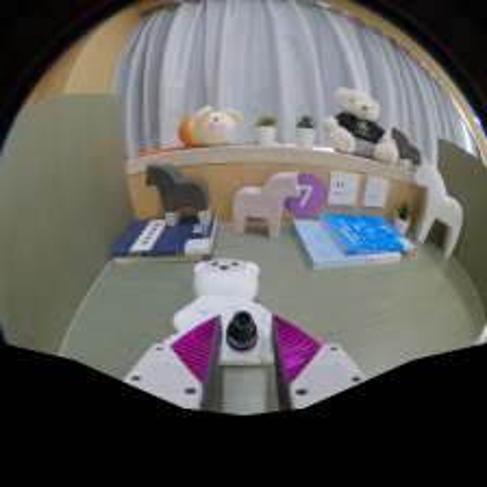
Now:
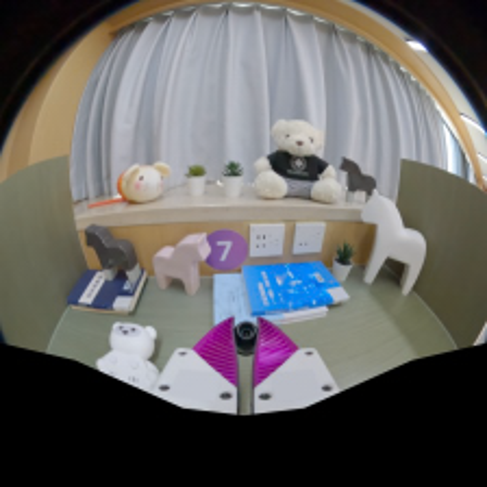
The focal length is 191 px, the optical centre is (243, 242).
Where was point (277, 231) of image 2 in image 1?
[352, 181]
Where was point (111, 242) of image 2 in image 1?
[182, 178]
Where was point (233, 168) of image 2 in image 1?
[307, 121]
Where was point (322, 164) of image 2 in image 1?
[381, 130]
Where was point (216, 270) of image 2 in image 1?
[294, 216]
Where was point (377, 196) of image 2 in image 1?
[426, 164]
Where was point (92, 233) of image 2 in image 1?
[158, 168]
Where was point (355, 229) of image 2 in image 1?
[409, 191]
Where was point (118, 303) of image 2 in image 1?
[191, 245]
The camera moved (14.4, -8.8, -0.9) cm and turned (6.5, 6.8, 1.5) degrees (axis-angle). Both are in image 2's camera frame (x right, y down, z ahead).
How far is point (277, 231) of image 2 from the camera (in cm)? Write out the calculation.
In image 1: (352, 181)
Lens distortion: too large to triangulate
Depth ≈ 47.0 cm
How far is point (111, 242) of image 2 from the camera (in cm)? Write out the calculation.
In image 1: (182, 178)
Lens distortion: too large to triangulate
Depth ≈ 38.1 cm
